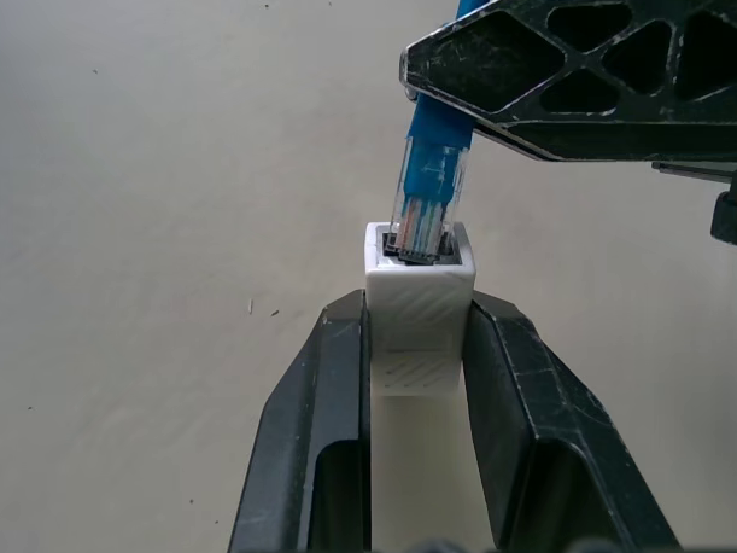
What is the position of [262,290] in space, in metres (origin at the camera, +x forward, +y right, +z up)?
(0.110, -0.024, -0.003)

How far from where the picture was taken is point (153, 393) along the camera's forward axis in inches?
3.71

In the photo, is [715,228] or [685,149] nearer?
[685,149]

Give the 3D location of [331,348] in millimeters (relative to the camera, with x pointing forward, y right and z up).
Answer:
(74, -6, -11)

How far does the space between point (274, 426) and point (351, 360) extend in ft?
0.048

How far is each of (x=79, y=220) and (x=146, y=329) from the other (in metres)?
0.029

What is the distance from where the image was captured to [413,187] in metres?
0.081

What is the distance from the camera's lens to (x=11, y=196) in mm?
101

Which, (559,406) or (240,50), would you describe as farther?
(240,50)

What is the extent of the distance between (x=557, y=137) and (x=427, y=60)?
2.3 cm

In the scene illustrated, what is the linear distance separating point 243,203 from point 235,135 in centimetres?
2.1

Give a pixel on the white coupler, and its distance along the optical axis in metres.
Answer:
[421,314], 0.089 metres

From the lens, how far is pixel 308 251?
0.390 ft

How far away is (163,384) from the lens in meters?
0.095

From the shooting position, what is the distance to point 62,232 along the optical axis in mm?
101

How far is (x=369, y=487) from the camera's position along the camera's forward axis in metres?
0.063

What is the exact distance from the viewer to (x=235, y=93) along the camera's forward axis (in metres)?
0.132

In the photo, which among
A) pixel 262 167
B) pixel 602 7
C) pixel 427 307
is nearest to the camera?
pixel 602 7
